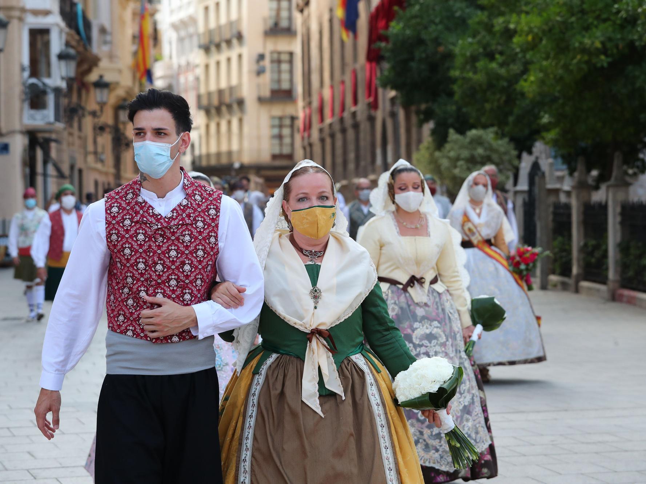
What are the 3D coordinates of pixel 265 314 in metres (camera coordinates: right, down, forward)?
(-0.22, 0.28, 4.17)

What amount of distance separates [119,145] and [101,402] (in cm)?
3204

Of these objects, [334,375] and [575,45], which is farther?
[575,45]

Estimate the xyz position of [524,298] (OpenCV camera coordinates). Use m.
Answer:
(1.90, 0.53, 10.23)

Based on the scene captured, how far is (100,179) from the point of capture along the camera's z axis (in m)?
48.2

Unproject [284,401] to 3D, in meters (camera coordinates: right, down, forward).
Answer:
(-0.14, 0.59, 3.99)

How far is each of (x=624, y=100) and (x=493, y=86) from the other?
4.85 m

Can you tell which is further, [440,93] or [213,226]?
[440,93]

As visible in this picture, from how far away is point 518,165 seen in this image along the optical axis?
24689 mm

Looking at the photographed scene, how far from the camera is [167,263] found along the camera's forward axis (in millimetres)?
3660

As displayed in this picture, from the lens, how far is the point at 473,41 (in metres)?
22.2

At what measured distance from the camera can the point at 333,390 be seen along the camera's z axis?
157 inches

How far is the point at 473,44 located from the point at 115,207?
18907mm

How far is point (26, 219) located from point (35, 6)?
18497mm

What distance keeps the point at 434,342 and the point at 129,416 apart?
3.02 metres

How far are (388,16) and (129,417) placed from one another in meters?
30.9

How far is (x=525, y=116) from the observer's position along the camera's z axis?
20.7 meters

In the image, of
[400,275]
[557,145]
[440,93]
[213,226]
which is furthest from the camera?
[440,93]

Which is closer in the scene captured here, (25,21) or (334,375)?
(334,375)

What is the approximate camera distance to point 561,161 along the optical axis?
26.6m

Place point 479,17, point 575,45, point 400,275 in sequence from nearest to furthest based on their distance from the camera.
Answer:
1. point 400,275
2. point 575,45
3. point 479,17

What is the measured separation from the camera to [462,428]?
20.1 ft

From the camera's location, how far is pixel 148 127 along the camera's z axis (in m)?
3.76
